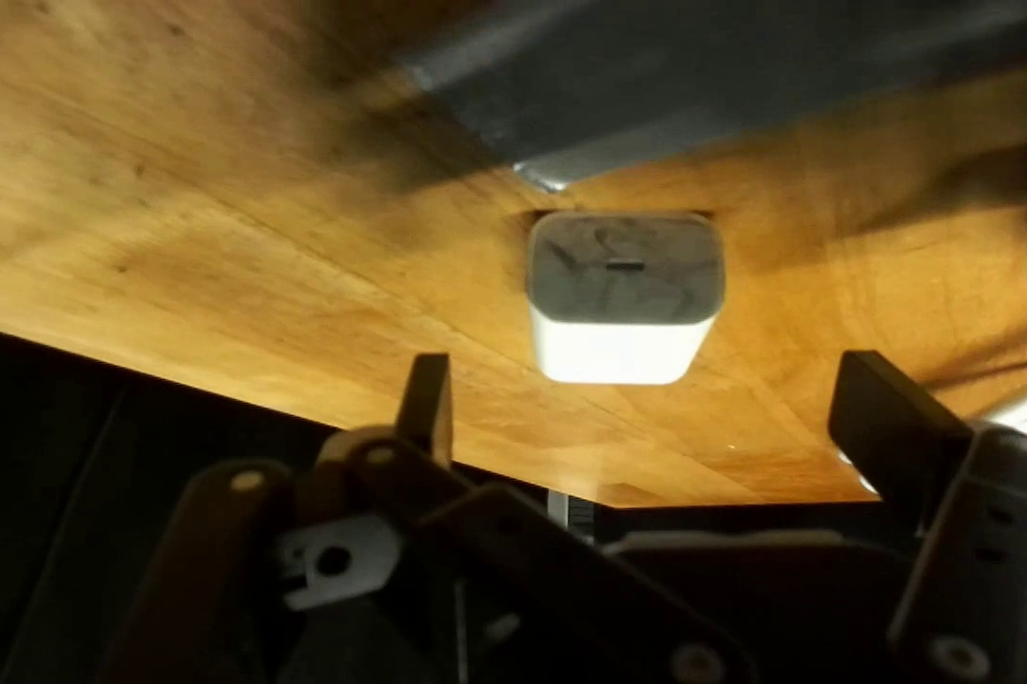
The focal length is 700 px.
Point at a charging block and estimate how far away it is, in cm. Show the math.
Location: (626, 299)
Edges: (528, 298), (724, 298)
Apparent size = 724 - 528 = 196 px
Physical size ≈ 4.1 cm
Depth = focal length * physical size / apparent size = 700 * 4.1 / 196 = 14.6 cm
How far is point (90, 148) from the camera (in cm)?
14.0
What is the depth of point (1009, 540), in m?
0.09
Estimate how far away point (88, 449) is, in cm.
29.0
